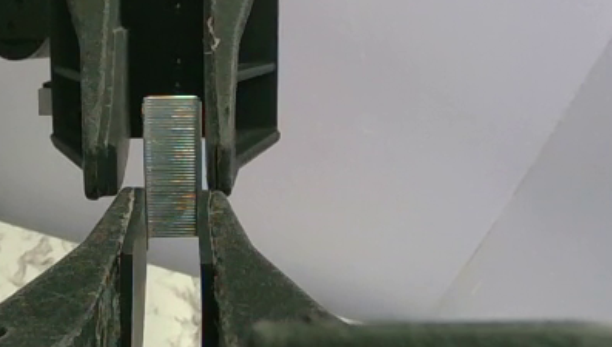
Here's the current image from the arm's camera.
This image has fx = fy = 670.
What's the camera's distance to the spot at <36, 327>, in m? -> 0.072m
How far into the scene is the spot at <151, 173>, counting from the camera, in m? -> 0.146m
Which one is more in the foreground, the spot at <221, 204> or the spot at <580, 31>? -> The spot at <221, 204>
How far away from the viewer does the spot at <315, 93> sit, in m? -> 0.837m
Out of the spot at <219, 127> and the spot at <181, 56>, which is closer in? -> The spot at <219, 127>
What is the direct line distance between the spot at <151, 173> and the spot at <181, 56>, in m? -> 0.077m
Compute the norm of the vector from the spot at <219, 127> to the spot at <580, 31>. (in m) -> 0.821m
